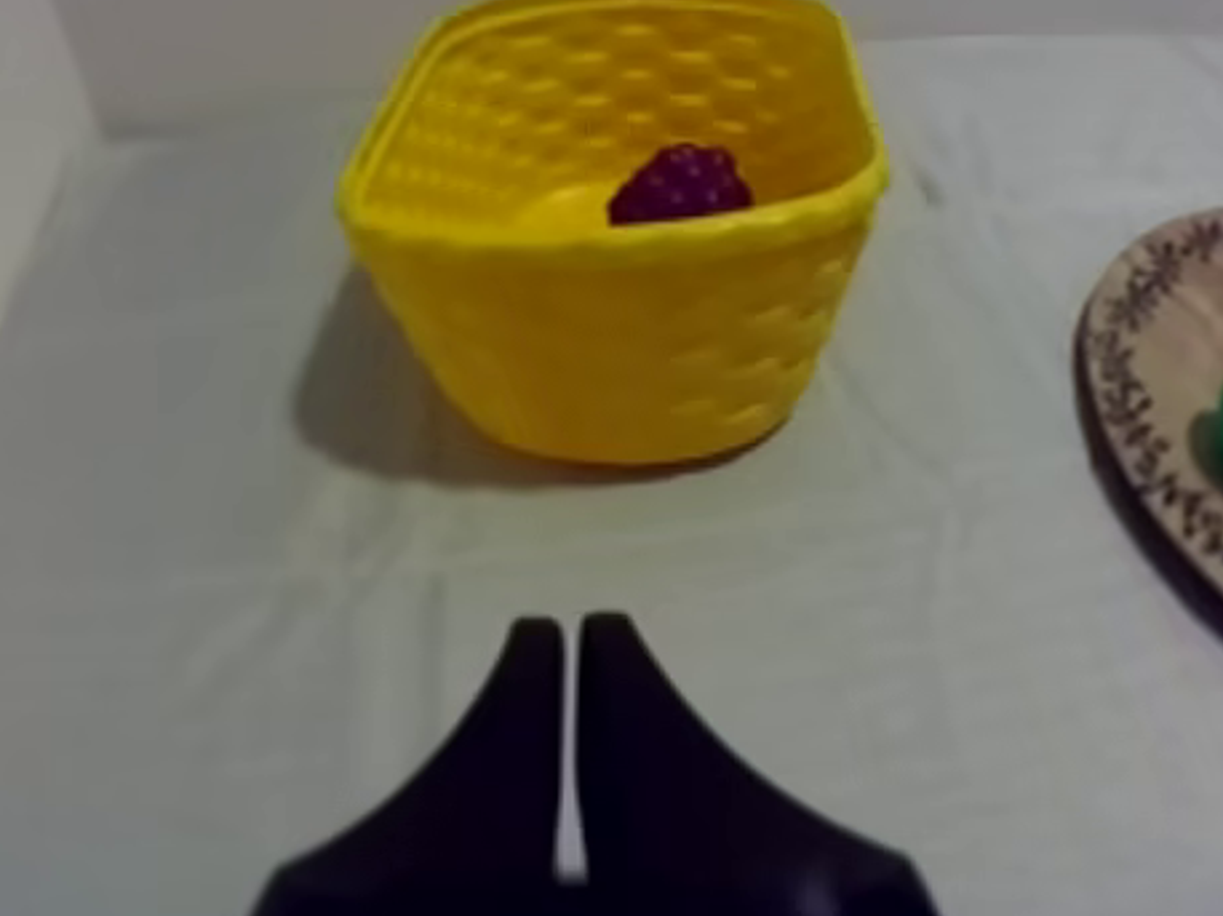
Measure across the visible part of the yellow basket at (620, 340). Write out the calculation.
Actual size ≈ 17.3 cm
Edges: (345, 222), (869, 222)
Size in pixels = 869 - 345 = 524 px
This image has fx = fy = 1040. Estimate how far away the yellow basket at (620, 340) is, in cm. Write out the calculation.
Distance from the camera = focal length * actual size / size in pixels = 1040 * 17.3 / 524 = 34.3 cm
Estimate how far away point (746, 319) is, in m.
0.330
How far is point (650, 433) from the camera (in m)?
0.371
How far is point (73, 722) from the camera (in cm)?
34.2
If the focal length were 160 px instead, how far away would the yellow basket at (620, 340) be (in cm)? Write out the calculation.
Distance from the camera = focal length * actual size / size in pixels = 160 * 17.3 / 524 = 5.3 cm
